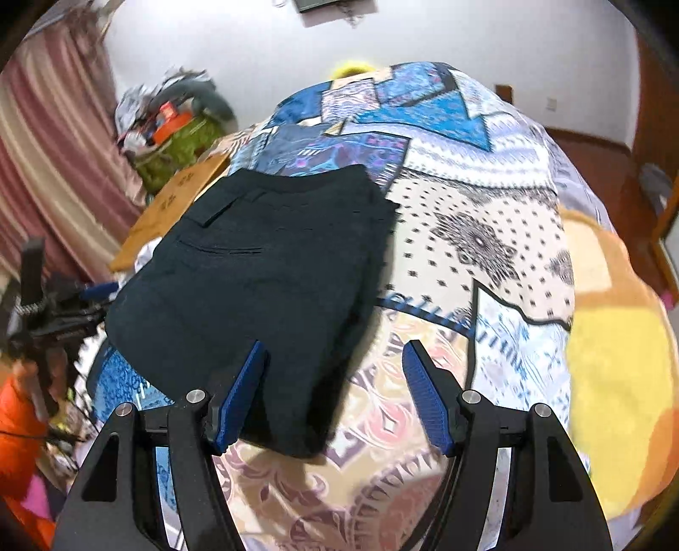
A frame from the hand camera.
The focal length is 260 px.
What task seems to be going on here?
A garment on a bed seems to be getting folded or handled with grippers.
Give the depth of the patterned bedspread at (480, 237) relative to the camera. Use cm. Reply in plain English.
Measured from the camera, the patterned bedspread at (480, 237) is 23.3 cm away.
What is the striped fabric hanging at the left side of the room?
It looks like a curtain.
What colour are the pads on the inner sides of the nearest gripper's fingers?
The pads are blue.
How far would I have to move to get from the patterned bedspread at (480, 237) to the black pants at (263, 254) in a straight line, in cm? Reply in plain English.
Straight-line distance, the patterned bedspread at (480, 237) to the black pants at (263, 254): 20.7 cm.
